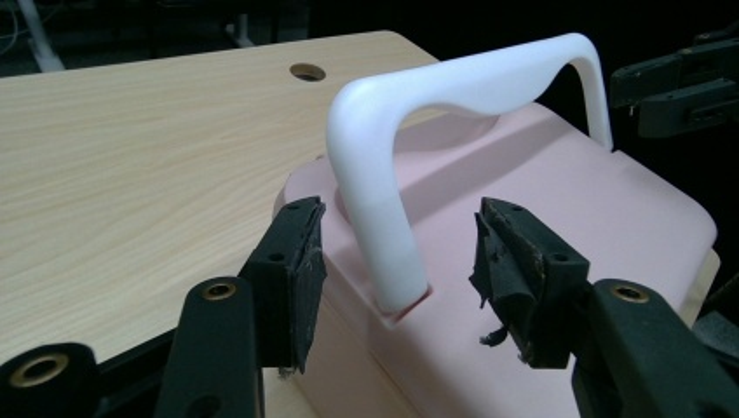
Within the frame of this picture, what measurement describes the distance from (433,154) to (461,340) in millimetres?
104

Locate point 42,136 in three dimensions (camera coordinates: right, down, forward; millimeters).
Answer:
(-294, -65, 337)

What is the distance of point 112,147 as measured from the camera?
0.347 m

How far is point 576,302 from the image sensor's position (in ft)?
0.245

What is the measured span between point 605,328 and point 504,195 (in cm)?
13.4

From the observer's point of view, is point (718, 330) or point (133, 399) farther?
point (718, 330)

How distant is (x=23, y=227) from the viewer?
0.903 ft

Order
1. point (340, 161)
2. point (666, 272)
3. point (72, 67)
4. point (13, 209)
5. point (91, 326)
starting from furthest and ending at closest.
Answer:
point (72, 67), point (13, 209), point (91, 326), point (666, 272), point (340, 161)

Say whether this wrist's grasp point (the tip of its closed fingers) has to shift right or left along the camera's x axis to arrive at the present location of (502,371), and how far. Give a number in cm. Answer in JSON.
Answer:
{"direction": "right", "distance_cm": 3.0}

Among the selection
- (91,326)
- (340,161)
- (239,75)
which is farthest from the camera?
(239,75)

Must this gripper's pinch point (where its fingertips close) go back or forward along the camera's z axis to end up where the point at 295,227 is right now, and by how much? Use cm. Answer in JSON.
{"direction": "back", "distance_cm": 2.6}

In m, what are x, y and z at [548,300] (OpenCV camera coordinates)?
(0.036, 0.018, 0.075)

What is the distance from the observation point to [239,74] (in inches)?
18.92

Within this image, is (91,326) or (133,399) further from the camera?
(91,326)

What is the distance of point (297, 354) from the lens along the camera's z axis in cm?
7.7

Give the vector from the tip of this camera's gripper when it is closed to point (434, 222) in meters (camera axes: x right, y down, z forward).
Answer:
(0.019, -0.002, 0.053)

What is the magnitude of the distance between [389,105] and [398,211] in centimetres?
3.6

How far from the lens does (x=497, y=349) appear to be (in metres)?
0.112

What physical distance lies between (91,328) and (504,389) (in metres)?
0.252

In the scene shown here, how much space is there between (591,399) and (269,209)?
0.304 metres

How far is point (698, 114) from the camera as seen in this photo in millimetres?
208

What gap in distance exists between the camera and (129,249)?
28.3cm

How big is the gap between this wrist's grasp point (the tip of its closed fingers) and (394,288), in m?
0.022

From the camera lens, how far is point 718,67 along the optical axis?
0.685ft

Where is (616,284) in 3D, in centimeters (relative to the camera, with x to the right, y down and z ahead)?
(4.6, 1.4, 7.0)

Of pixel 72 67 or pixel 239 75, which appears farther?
pixel 72 67

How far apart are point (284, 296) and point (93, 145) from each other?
14.42 inches
